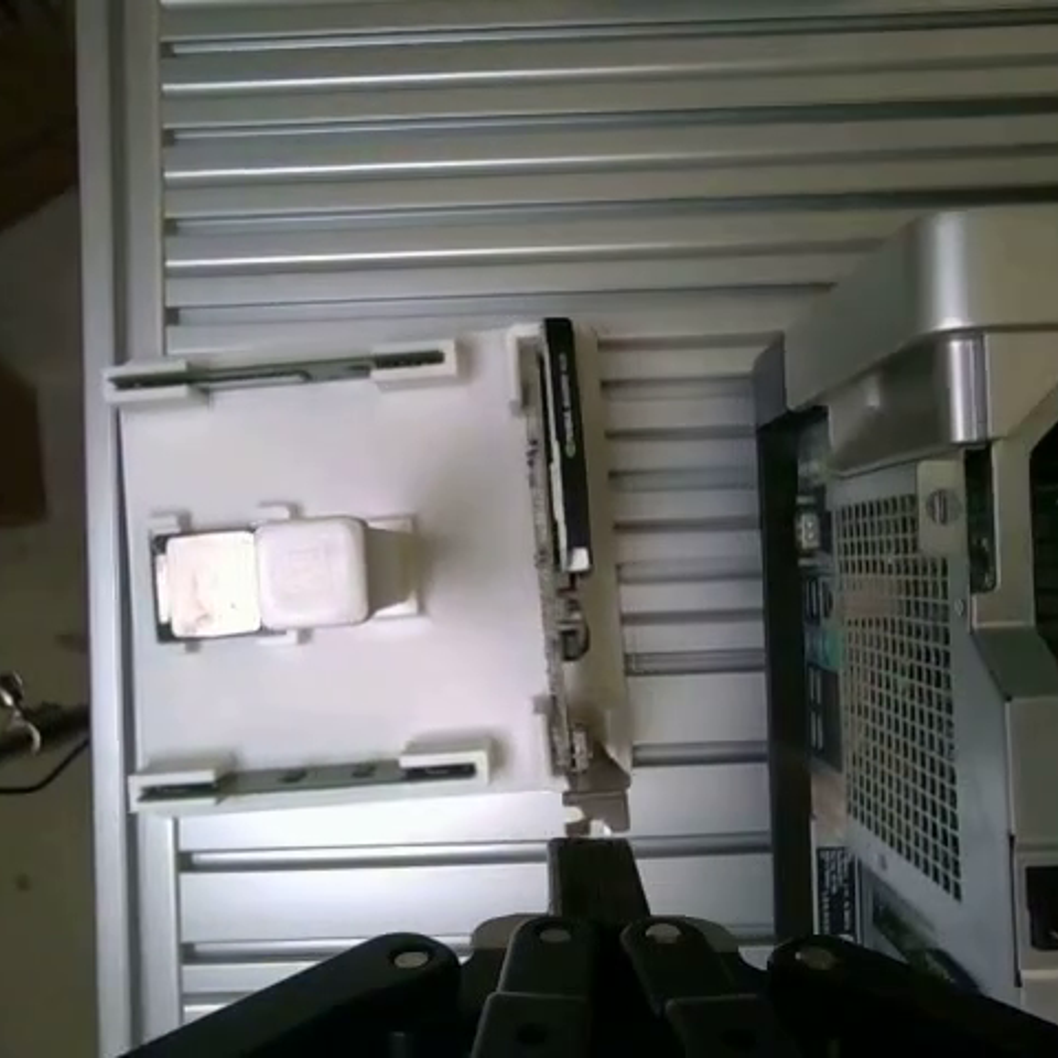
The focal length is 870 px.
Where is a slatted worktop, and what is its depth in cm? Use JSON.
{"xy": [483, 131], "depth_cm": 38.3}
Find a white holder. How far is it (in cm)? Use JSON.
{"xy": [327, 439], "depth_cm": 37.1}
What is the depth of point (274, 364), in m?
0.351
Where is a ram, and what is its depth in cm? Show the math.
Location: (565, 439)
Opposite edges: (561, 317), (573, 575)
Span in pixels = sqrt((573 - 561)^2 + (575 - 317)^2) = 258 px
True span ≈ 9.1 cm
Depth = focal length * true span / span in pixels = 870 * 9.1 / 258 = 30.7 cm
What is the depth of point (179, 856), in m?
0.378
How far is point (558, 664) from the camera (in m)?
0.294
